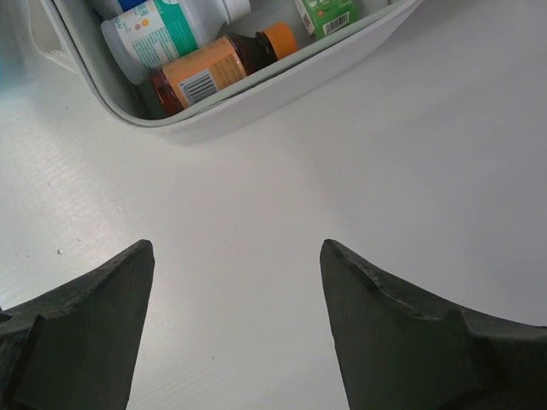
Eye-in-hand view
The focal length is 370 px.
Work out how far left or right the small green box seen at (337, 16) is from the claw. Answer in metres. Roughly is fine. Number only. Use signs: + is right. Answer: +0.07
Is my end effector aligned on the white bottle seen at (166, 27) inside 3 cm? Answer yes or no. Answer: no
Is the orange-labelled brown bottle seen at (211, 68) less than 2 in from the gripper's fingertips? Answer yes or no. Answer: no
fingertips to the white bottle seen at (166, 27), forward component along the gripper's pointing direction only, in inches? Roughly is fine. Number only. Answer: 6
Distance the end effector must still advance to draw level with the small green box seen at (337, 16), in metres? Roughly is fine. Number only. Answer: 0.18
